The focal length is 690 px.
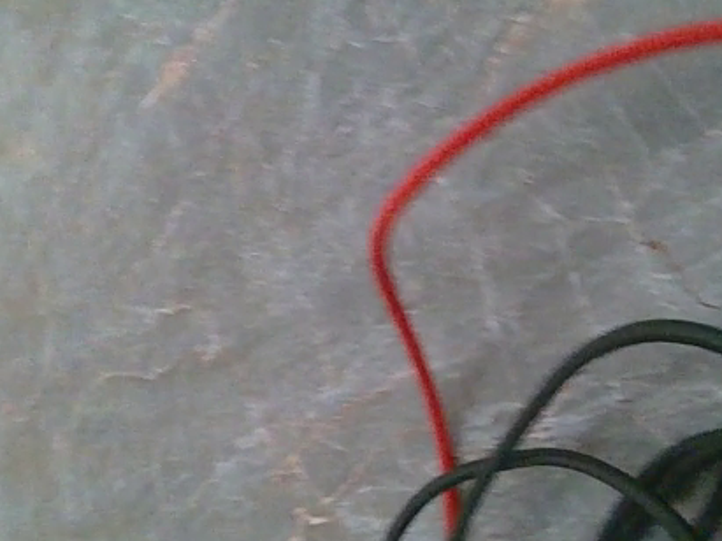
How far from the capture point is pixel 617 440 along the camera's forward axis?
4.69 inches

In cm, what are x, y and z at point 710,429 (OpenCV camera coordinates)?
(5.8, 2.6, 10.6)

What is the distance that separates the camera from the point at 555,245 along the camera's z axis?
0.432ft

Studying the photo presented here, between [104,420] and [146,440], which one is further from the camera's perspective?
[104,420]

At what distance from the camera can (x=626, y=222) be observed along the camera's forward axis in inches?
4.75

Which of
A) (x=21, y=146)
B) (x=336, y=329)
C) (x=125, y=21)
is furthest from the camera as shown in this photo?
(x=21, y=146)

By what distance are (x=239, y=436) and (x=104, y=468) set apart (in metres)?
0.11

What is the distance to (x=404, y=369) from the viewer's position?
16.2cm

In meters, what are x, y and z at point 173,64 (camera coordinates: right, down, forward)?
(-0.065, -0.072, 0.258)

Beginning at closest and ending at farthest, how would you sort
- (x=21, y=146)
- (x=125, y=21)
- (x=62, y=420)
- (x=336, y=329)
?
(x=336, y=329) < (x=125, y=21) < (x=62, y=420) < (x=21, y=146)

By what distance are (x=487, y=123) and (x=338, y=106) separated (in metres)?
0.05

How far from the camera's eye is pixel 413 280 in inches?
6.35

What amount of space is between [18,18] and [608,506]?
39.6cm

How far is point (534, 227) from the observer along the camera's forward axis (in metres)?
0.14

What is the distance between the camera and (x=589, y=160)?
127 millimetres

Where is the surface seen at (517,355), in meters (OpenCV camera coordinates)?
(0.032, 0.017, 0.137)

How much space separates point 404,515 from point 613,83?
100 millimetres

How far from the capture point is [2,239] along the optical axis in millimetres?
407

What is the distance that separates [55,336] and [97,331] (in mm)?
51

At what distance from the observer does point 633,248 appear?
11.9 cm

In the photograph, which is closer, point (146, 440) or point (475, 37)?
point (475, 37)

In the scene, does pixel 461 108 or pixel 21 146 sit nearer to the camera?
pixel 461 108

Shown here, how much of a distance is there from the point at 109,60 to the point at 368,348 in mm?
195
